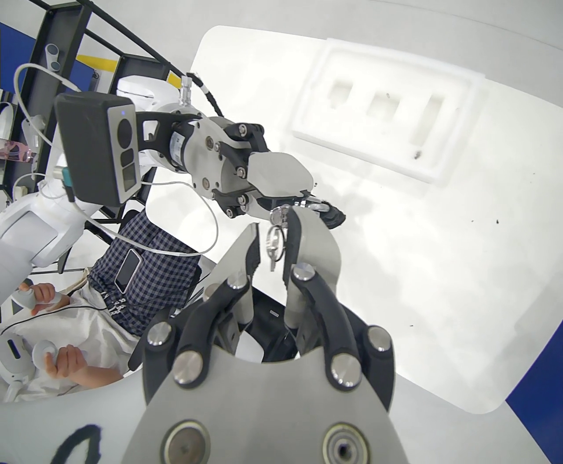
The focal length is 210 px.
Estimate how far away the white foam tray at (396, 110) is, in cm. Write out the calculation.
Real span ≈ 31.7 cm
Edge pixels: (308, 77), (462, 130)
Span in pixels = √((462 - 308)² + (130 - 77)²) = 163 px
Distance = focal length · real span / span in pixels = 210 · 31.7 / 163 = 40.8 cm
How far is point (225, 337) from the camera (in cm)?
7.7
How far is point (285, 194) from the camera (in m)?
0.146
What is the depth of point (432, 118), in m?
0.368
